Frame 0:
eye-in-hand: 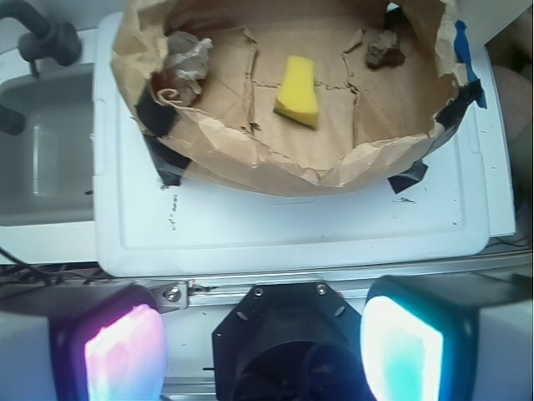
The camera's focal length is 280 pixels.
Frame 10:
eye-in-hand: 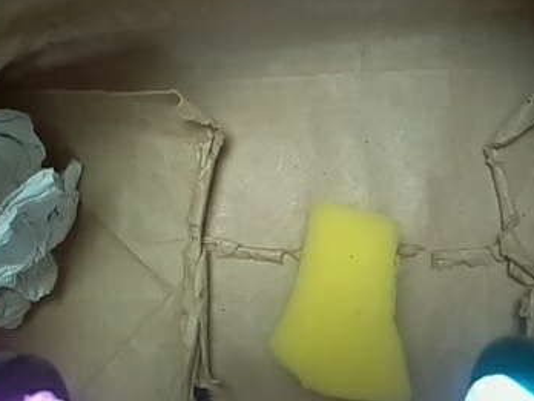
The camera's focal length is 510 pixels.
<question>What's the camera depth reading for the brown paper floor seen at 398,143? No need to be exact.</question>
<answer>178 mm</answer>
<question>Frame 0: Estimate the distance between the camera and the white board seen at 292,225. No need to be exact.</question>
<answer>277 mm</answer>
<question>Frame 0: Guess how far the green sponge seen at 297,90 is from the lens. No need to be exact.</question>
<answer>256 mm</answer>
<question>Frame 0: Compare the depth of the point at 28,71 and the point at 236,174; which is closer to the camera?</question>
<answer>the point at 236,174</answer>
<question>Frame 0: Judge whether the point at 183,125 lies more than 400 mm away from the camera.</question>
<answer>no</answer>
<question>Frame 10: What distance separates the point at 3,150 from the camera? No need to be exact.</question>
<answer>153 mm</answer>
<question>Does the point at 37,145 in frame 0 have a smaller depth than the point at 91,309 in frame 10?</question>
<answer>no</answer>
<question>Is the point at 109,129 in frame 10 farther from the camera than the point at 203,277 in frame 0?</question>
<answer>no</answer>
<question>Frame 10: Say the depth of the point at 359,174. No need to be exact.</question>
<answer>177 mm</answer>
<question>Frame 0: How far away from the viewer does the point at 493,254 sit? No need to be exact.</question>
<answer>269 mm</answer>
